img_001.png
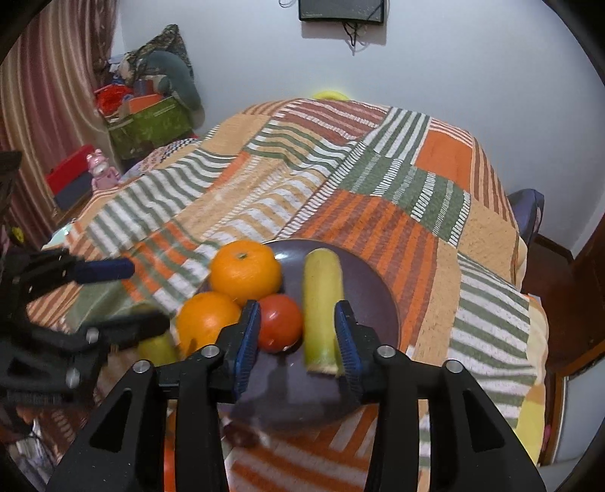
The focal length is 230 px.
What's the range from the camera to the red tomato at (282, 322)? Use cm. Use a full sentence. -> Judging by eye, the red tomato at (282, 322) is 16.6cm from the camera.
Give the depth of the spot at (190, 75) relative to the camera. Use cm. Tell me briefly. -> The camera is separated from the spot at (190, 75) by 105.1cm.
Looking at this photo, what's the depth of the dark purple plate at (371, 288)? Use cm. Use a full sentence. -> The image puts the dark purple plate at (371, 288) at a depth of 20.7cm.
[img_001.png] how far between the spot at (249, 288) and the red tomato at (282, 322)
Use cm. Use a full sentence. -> The Euclidean distance from the spot at (249, 288) to the red tomato at (282, 322) measures 4.1cm.
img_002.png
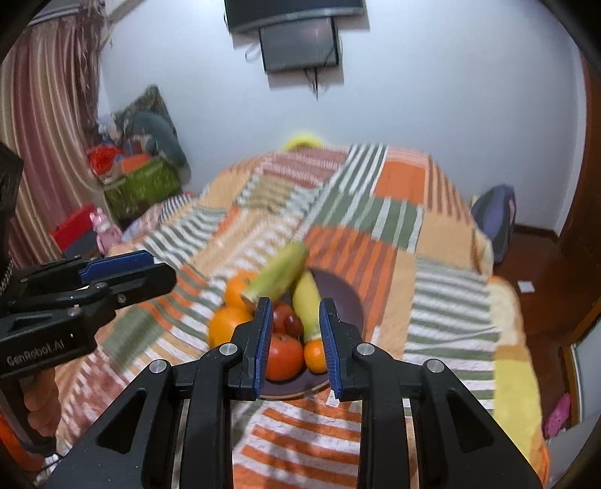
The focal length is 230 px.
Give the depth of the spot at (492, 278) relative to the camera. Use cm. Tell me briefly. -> From the lens, the spot at (492, 278) is about 27.3cm away.
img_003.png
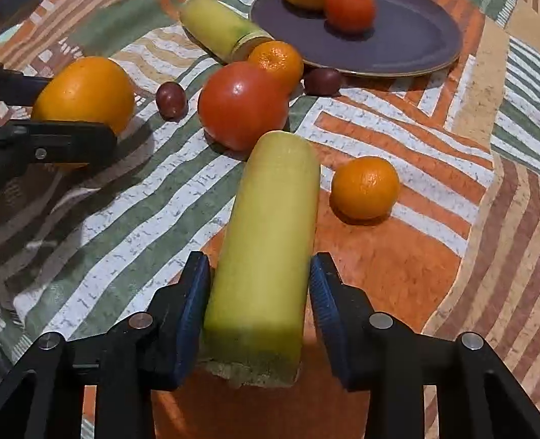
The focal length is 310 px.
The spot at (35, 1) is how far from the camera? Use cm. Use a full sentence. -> From where the picture was taken, the spot at (35, 1) is about 60.2cm away.
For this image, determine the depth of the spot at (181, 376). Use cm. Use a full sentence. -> Relative to the camera, the spot at (181, 376) sits at a depth of 7.0cm.
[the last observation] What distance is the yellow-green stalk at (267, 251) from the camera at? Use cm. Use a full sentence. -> Seen from the camera, the yellow-green stalk at (267, 251) lies at a depth of 11.0cm.
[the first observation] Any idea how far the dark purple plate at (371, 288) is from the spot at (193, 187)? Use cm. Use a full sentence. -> The estimated distance from the spot at (193, 187) to the dark purple plate at (371, 288) is 33.1cm.
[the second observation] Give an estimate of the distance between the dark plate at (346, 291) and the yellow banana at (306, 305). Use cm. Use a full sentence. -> The Euclidean distance from the dark plate at (346, 291) to the yellow banana at (306, 305) measures 5.9cm.
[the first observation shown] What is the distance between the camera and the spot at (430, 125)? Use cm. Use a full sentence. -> From where the picture was taken, the spot at (430, 125) is about 42.9cm away.
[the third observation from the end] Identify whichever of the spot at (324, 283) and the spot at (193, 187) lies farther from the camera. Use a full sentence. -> Between the spot at (324, 283) and the spot at (193, 187), the greater distance from the camera belongs to the spot at (193, 187).
